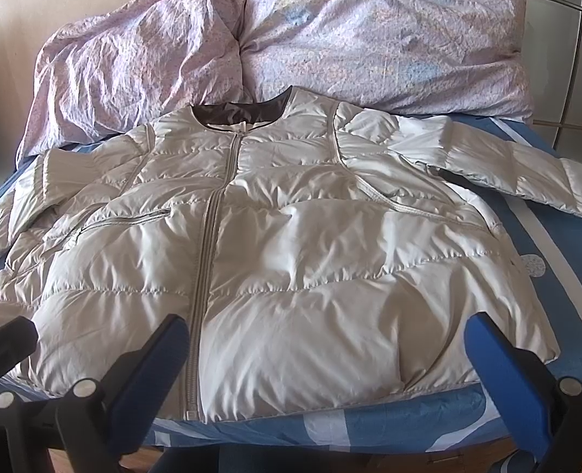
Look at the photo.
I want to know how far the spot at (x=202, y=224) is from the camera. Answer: 29.8 cm
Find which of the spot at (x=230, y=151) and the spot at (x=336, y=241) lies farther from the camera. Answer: the spot at (x=230, y=151)
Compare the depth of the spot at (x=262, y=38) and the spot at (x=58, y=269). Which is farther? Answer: the spot at (x=262, y=38)
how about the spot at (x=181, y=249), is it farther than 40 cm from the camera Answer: no
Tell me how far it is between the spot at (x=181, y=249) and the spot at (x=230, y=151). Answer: 24.0 cm
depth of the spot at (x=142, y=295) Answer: 24.8 cm
